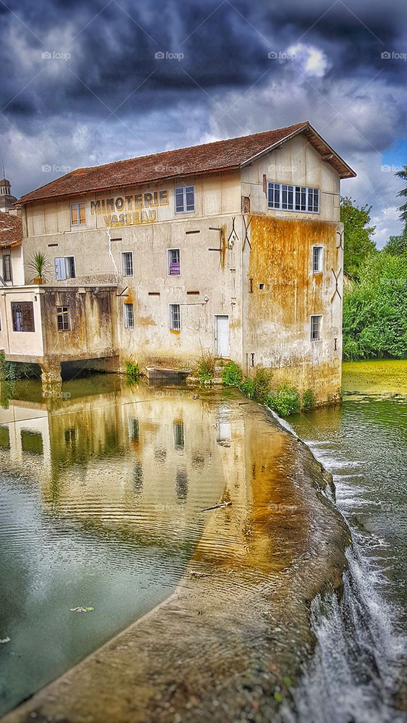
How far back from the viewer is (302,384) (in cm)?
2408

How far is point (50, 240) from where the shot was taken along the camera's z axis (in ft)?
92.9

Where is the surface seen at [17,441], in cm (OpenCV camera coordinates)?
(-521, 224, 1617)

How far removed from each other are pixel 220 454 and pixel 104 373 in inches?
560

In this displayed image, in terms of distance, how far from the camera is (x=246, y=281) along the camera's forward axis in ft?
70.6

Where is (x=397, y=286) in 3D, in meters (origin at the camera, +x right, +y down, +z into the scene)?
(12.07, -4.71, 36.06)

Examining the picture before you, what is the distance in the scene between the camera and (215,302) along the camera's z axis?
881 inches

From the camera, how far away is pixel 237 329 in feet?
70.9

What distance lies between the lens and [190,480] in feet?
40.7

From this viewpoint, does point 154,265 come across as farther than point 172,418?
Yes

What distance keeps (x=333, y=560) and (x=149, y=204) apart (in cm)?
1868

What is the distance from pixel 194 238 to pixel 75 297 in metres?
5.88

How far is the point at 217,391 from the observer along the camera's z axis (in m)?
21.2

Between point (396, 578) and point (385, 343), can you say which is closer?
point (396, 578)

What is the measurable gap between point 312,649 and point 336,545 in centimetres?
285

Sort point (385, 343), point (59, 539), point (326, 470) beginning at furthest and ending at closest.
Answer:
point (385, 343) > point (326, 470) > point (59, 539)

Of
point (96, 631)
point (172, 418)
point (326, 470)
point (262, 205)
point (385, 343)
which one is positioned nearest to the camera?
point (96, 631)

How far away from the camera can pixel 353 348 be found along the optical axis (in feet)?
117

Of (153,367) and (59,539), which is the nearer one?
(59,539)

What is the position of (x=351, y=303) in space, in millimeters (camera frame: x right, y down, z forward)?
(9268, -3619, 36125)

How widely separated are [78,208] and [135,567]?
21410 millimetres

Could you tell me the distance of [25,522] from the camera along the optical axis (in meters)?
10.6

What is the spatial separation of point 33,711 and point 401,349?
3357 cm
